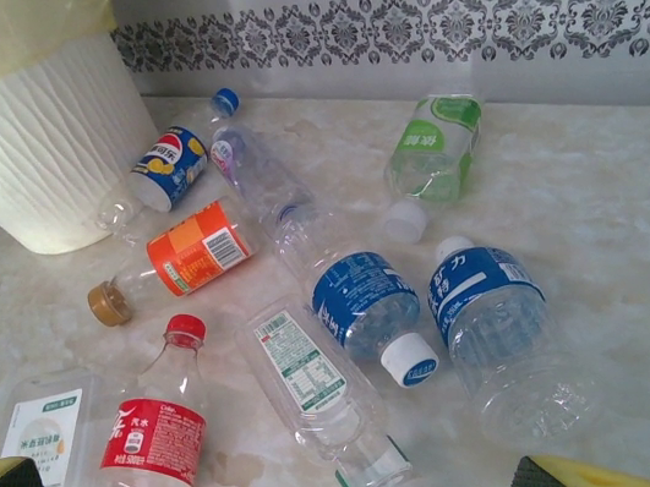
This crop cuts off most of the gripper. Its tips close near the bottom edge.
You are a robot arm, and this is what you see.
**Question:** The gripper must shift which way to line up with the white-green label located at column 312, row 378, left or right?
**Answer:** right

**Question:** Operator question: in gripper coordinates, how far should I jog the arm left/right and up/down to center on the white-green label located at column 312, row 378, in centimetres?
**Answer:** 2.2 cm to the right and 9.7 cm down

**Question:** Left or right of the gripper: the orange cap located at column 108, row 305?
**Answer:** left

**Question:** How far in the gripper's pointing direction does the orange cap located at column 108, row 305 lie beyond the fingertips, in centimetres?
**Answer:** 31.5 cm

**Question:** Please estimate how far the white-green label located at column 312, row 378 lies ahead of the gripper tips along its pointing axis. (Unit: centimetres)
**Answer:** 17.2 cm

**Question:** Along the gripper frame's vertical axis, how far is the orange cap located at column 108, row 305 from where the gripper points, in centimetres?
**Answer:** 11.9 cm down

